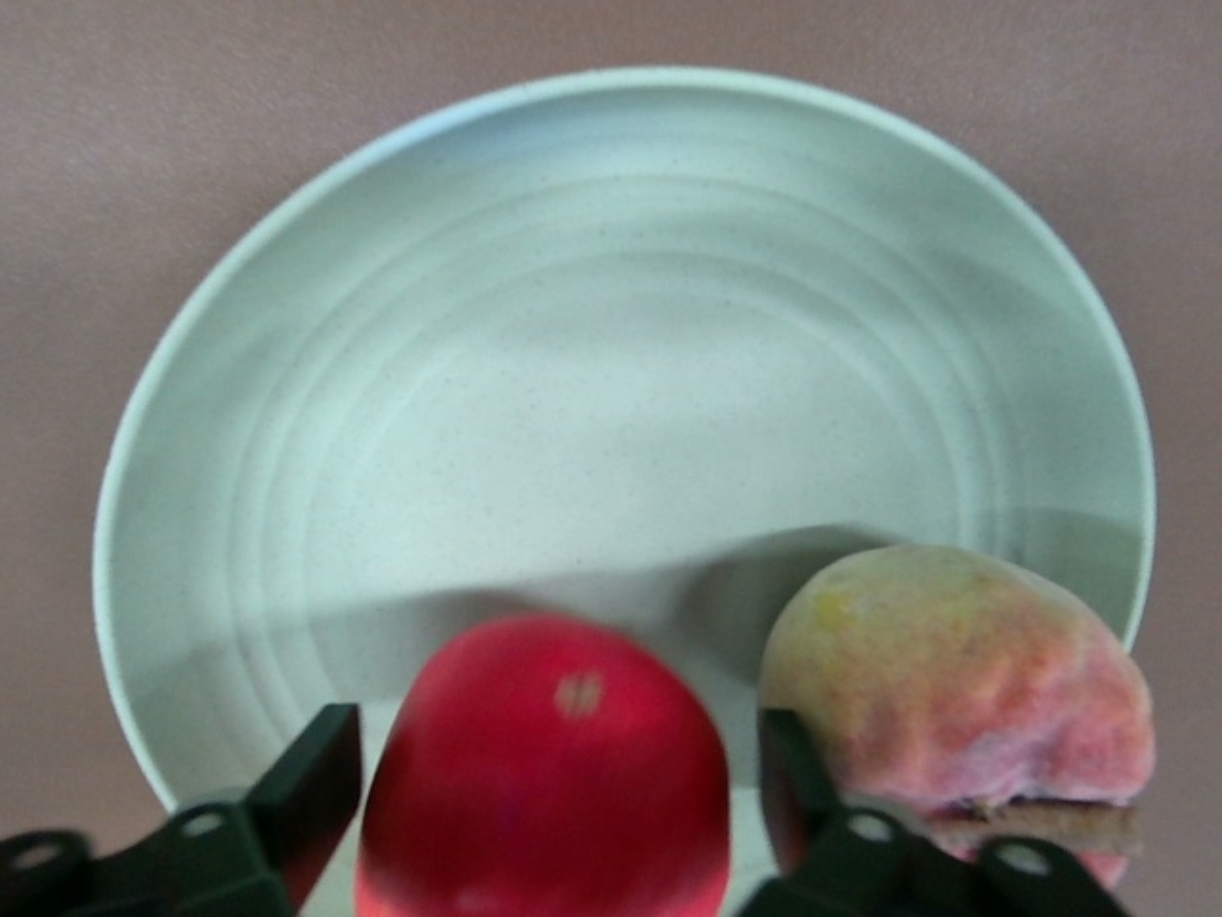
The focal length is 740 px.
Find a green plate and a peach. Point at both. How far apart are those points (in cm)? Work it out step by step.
Green plate: pixel (573, 325), depth ≈ 15.9 cm
Peach: pixel (955, 688), depth ≈ 13.0 cm
Difference across the image ≈ 9.8 cm
Depth difference = 15.9 - 13.0 = 2.9 cm
Distance = √(difference across the image² + depth difference²) = √(9.8² + 2.9²) = 10.2 cm
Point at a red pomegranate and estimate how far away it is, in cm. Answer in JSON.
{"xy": [543, 765], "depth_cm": 12.8}
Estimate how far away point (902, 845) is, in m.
0.10
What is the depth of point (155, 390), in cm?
13.1
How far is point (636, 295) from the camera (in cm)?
15.8
